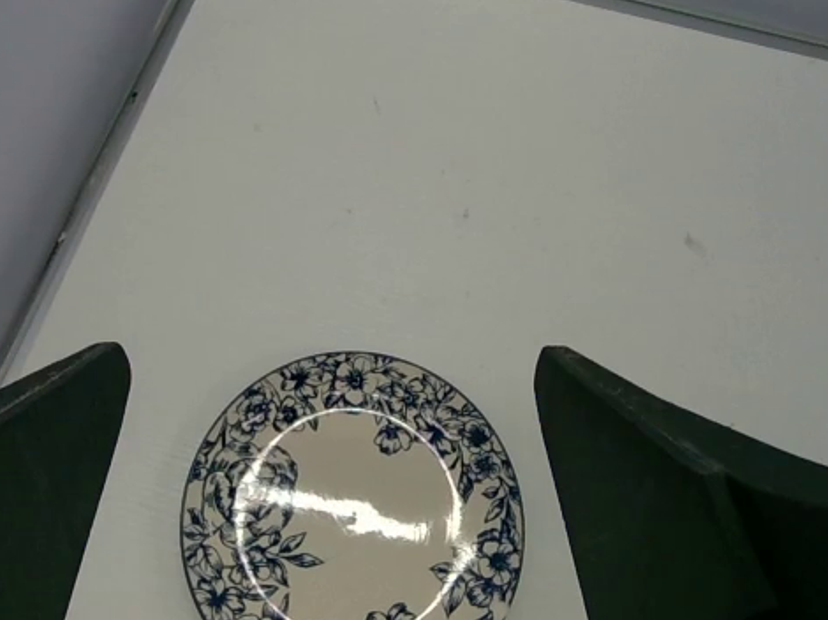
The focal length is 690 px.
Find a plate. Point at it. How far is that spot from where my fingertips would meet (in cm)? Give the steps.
Where the fingertips would meet: at (332, 357), depth ≈ 14.9 cm
Plate: at (354, 522), depth ≈ 44.8 cm
Forward = object depth - fingertip depth = 44.8 - 14.9 = 29.9 cm
Right of the fingertips ≈ 0.4 cm
Down from the fingertips ≈ 14.2 cm
Straight-line distance = √(forward² + right² + down²) = √(29.9² + 0.4² + 14.2²) = 33.1 cm
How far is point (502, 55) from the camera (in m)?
0.64
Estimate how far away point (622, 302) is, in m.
0.53
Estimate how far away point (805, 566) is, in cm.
6.0
